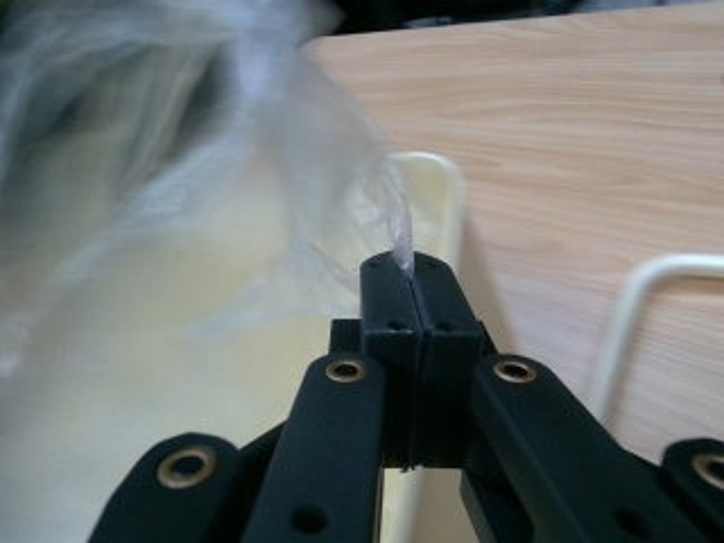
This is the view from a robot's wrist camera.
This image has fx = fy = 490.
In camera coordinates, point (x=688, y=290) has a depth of 26 centimeters.
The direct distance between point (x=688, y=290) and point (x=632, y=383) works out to 6 centimeters.
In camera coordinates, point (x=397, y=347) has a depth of 8 centimeters.
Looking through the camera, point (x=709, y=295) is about 25 centimeters away.
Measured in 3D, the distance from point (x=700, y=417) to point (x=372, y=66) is 48 centimeters.
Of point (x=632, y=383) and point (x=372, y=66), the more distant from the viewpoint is point (x=372, y=66).
